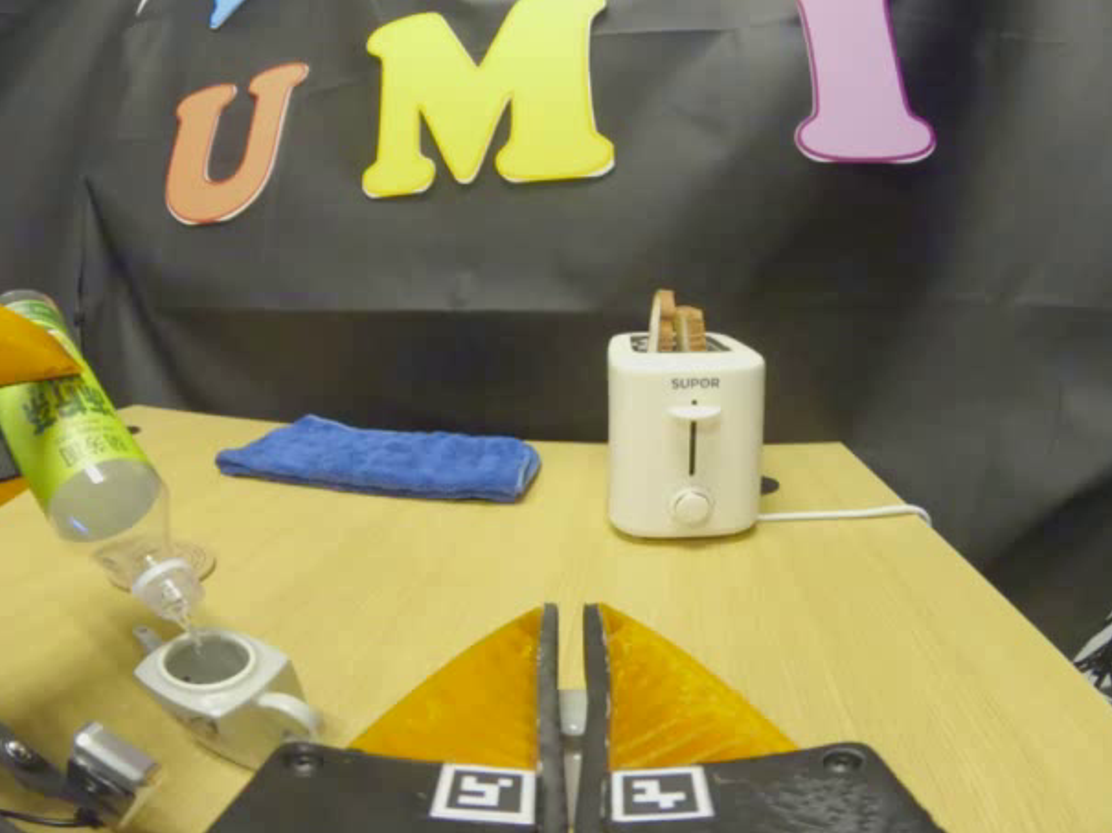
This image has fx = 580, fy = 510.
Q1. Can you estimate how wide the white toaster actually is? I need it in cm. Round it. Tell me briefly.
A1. 12 centimetres or so.

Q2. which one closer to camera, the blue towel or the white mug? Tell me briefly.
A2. Pretty sure it's the white mug.

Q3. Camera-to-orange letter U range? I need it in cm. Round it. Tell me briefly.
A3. 79 centimetres or so.

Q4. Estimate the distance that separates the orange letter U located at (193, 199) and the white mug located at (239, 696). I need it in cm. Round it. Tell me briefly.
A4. About 92 centimetres apart.

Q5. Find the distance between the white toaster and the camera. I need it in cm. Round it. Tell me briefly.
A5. Close to 42 centimetres.

